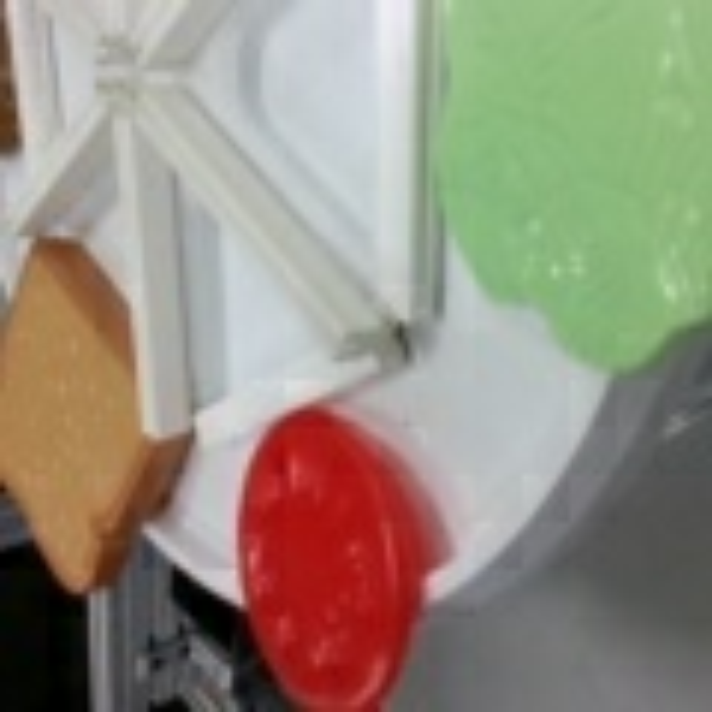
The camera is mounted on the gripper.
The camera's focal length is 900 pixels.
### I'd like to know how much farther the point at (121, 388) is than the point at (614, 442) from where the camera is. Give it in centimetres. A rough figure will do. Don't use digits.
Eleven centimetres.

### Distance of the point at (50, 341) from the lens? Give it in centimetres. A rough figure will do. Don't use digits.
Twenty-seven centimetres.

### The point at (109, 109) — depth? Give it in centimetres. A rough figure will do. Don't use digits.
Twenty-one centimetres.

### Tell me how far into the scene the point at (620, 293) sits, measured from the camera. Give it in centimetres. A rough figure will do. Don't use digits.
Thirteen centimetres.

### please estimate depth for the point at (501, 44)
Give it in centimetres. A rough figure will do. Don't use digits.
Fourteen centimetres.

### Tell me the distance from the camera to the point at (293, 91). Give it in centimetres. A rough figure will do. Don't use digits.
Nineteen centimetres.

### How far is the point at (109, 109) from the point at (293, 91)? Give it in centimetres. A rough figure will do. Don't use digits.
Five centimetres.

